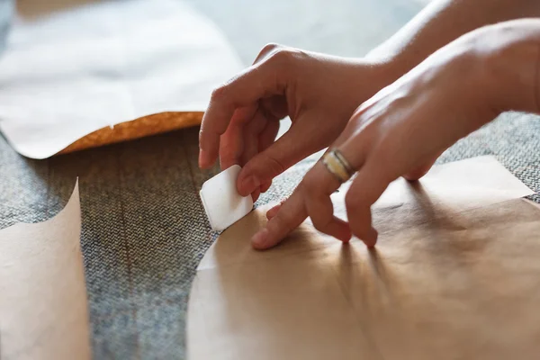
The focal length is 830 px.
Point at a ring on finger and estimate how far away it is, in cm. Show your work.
Location: (337, 165)
Edge pixels: (327, 152), (349, 178)
Apparent size = sqrt((349 - 327)^2 + (178 - 152)^2) = 34 px
Real size ≈ 2.1 cm
Distance = focal length * real size / apparent size = 830 * 2.1 / 34 = 51.3 cm
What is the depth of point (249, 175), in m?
0.558
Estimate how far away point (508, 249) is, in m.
0.520
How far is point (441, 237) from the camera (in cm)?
53.3
